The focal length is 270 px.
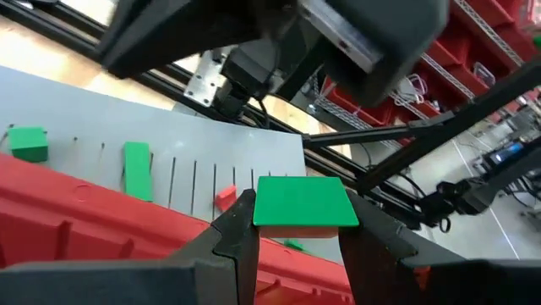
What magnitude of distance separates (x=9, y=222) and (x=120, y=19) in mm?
113

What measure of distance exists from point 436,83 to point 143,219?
2.394 m

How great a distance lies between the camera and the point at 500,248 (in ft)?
9.779

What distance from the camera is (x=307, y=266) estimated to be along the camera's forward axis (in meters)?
0.198

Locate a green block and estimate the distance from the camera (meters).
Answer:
(304, 202), 0.092 meters

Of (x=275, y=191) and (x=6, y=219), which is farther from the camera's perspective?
(x=6, y=219)

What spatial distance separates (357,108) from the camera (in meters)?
2.185

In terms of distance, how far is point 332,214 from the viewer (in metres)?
0.086

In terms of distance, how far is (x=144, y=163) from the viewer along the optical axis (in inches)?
14.75

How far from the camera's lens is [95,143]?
1.208 feet

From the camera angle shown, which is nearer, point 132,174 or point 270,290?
point 270,290

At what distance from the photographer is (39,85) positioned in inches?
14.63

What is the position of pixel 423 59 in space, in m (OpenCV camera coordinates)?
(1.041, -0.656, 1.871)

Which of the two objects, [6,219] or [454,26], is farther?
[454,26]

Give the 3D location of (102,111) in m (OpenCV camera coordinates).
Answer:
(-0.251, -0.064, 0.401)

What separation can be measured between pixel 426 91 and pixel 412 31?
2.336m

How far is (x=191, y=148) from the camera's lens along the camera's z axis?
444 millimetres

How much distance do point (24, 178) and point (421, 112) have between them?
237.6 cm
